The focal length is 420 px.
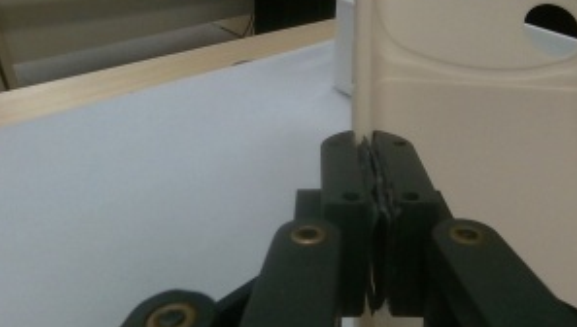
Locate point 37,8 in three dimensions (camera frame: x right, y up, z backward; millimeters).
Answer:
(-744, 462, -1293)

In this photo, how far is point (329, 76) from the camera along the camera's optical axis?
1.461ft

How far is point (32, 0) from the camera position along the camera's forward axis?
127.3cm

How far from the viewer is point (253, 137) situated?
34.9cm

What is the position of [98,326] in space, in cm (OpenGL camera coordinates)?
(-9.1, -7.8, -21.5)

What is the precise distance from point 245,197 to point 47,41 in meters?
1.351

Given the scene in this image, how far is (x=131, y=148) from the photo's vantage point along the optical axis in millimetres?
326

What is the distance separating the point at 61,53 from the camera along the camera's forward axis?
1404 mm

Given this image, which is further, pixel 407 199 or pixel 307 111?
pixel 307 111

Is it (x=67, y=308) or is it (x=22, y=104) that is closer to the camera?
(x=67, y=308)

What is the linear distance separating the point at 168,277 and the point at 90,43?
1427 mm

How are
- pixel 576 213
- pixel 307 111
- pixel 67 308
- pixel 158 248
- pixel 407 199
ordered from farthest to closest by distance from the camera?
pixel 307 111 → pixel 158 248 → pixel 67 308 → pixel 576 213 → pixel 407 199

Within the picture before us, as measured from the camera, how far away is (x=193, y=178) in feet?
1.004

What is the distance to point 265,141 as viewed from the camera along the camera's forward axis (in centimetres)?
34.7

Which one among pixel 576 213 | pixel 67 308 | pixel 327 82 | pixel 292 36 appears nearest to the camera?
pixel 576 213

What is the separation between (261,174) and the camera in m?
0.313

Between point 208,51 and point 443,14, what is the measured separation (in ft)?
1.440

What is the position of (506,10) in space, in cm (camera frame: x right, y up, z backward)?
(6.1, 4.3, -11.2)

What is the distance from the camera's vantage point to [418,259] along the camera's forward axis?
0.213 ft

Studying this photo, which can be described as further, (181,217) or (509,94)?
(181,217)

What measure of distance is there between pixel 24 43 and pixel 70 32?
0.445 ft

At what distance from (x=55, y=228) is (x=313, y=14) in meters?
1.271

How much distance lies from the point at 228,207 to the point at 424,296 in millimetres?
227
